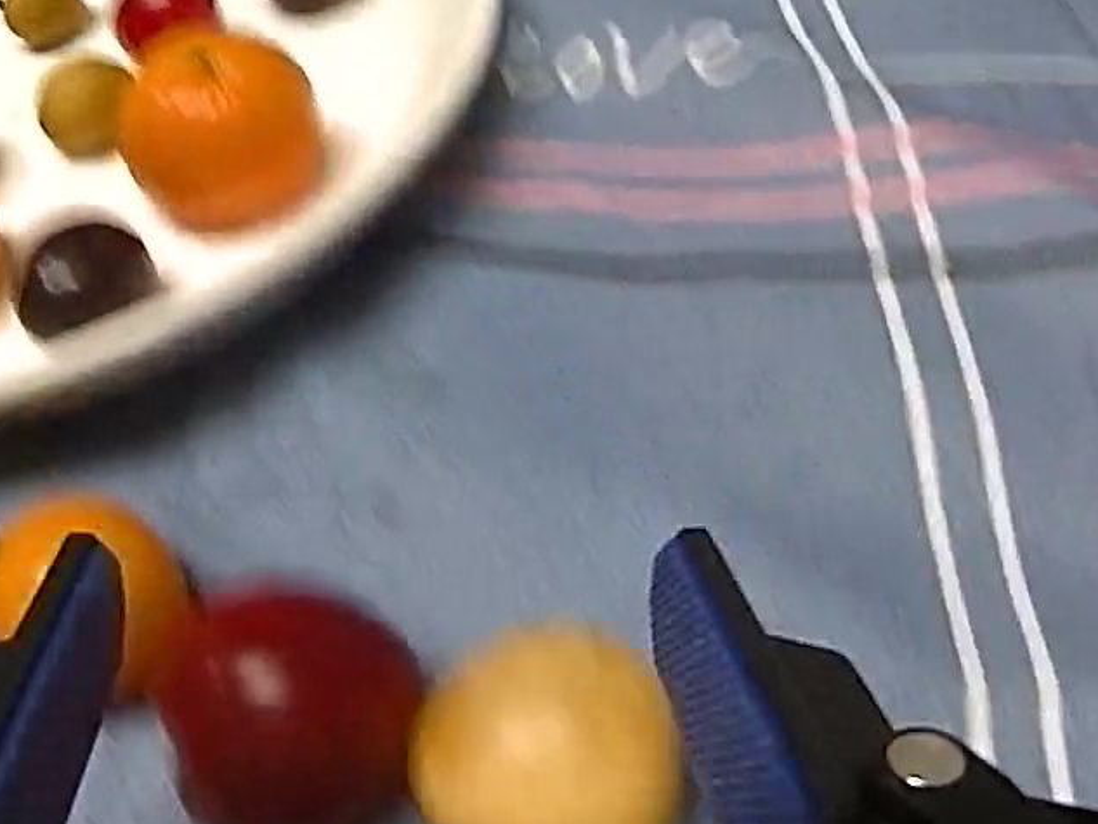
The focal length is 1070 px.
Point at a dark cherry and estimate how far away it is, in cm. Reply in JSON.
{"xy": [84, 273], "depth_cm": 21.1}
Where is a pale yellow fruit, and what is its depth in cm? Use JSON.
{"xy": [547, 767], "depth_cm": 13.1}
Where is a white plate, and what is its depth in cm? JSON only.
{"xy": [403, 54], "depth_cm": 28.1}
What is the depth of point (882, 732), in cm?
7.9
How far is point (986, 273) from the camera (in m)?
0.203
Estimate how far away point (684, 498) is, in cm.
18.6
